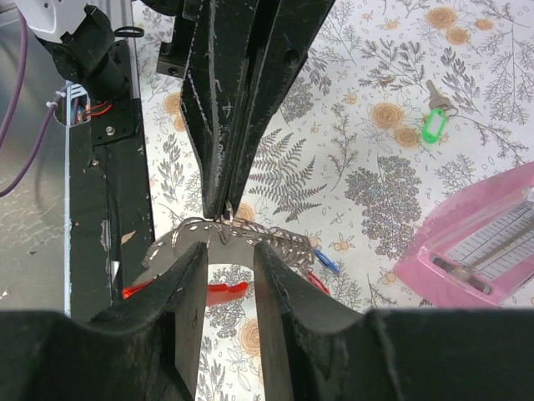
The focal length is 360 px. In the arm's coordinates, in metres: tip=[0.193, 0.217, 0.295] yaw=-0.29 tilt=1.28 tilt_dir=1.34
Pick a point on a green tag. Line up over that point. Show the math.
Green tag: at (435, 121)
Going straight down, the gripper lands at: (284, 317)
Gap right in the image: about 0.205 m
Gap up in the image: about 0.230 m
Image right, in the arm's axes = (cos(yaw), sin(yaw)) = (cos(-0.29), sin(-0.29)) = (0.958, -0.286)
Image up, in the arm's axes = (-sin(yaw), cos(yaw)) = (0.286, 0.958)
Move = gap right * image right + gap up * image up = 0.205 * (0.958, -0.286) + 0.230 * (0.286, 0.958) = (0.262, 0.162) m
New position = tip + move = (0.193, 0.217) + (0.262, 0.162) = (0.455, 0.379) m
Distance to move = sqrt(0.262^2 + 0.162^2) = 0.308 m
Already lined up (within 0.02 m)? 0.308 >= 0.02, so no
